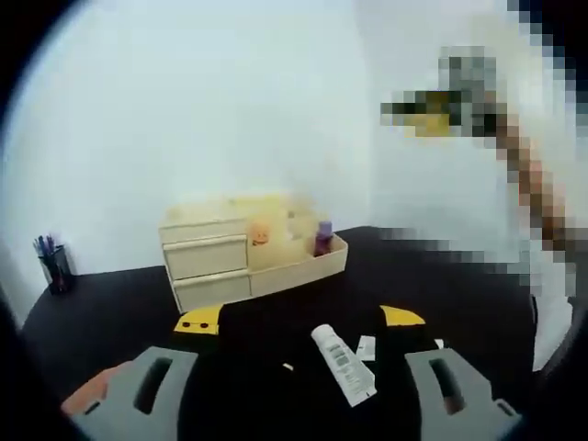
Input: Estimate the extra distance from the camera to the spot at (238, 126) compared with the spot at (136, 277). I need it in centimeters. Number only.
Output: 12.2
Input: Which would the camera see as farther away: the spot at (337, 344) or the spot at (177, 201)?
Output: spot at (177, 201)
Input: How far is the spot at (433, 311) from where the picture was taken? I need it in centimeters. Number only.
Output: 24.8
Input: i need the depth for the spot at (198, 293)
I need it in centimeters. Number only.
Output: 26.2
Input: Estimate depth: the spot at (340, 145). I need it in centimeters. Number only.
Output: 63.9
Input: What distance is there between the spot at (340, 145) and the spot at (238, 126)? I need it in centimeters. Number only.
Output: 36.1
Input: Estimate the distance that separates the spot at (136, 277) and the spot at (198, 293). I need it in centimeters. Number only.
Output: 22.6
